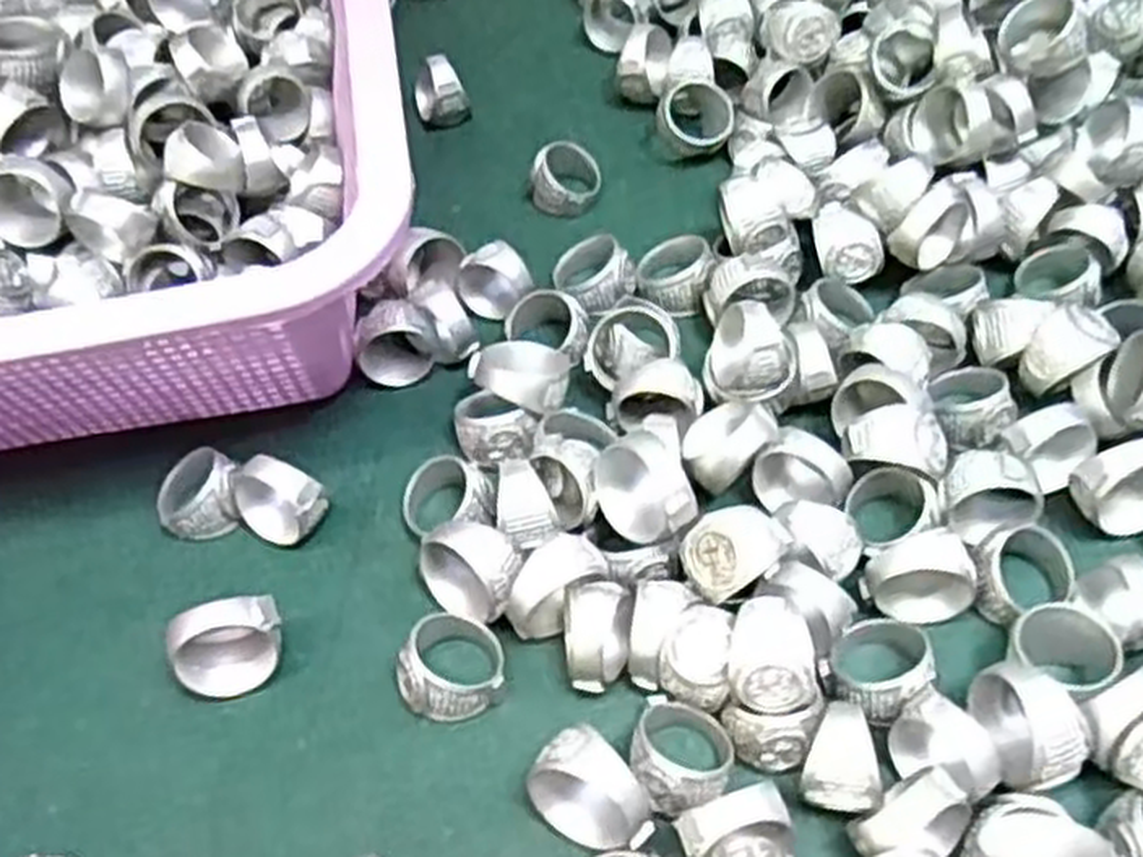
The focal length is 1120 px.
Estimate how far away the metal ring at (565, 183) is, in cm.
38.5
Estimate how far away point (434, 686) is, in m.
0.27
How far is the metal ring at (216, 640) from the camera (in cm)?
28.2
